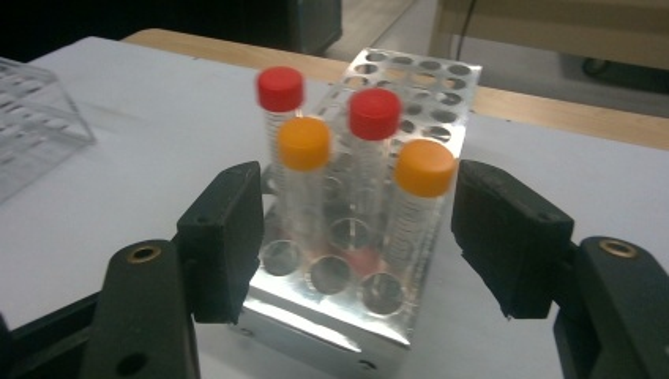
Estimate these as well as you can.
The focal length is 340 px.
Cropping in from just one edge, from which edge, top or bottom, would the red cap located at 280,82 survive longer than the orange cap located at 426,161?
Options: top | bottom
bottom
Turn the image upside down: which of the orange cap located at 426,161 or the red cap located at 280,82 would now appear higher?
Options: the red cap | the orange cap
the orange cap
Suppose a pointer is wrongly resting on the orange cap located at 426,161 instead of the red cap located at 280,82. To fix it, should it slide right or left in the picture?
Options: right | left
left
